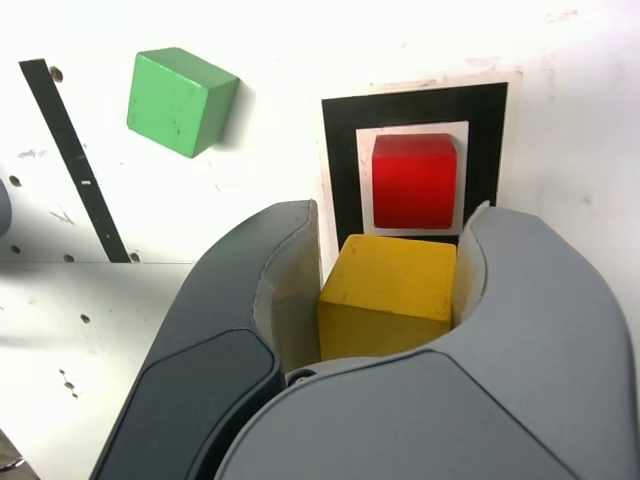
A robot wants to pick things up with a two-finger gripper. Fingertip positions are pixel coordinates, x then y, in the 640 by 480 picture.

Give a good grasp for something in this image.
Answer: [[356, 175], [470, 172]]

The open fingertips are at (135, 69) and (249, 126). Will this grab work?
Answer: Yes

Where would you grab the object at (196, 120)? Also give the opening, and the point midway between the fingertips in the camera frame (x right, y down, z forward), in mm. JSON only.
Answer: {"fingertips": [[131, 52], [257, 121]], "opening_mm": 80, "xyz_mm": [-69, -87, 220]}

